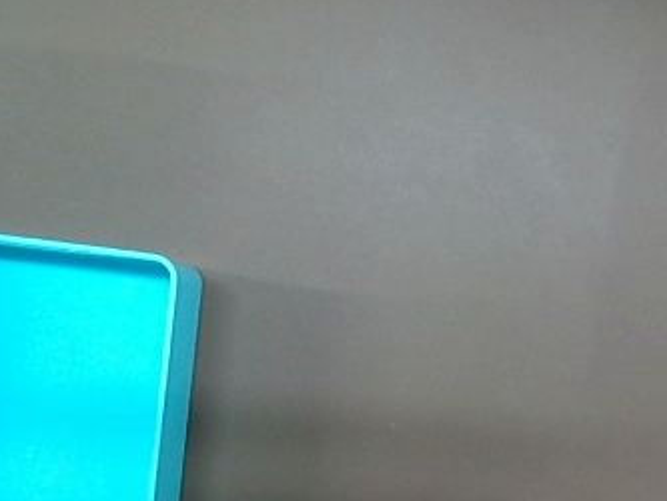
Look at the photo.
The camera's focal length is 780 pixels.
Q1. Is the spot at pixel (27, 457) in excess of 400 mm from the lens? Yes or no?
A1. yes

Q2. Find the depth of the spot at pixel (547, 237). I need it in mm.
A2. 572 mm

Q3. What is the distance between the spot at pixel (281, 189) and the spot at pixel (27, 457), measured point to point, in mm?
A3. 274 mm

Q4. Compute the depth of the spot at pixel (313, 395) in camera coordinates. I need it in mm.
A4. 588 mm

Q5. Camera distance of the spot at pixel (573, 157), in mm?
A5. 570 mm

Q6. The spot at pixel (281, 189) is how far from the camera, in mm?
A6. 591 mm

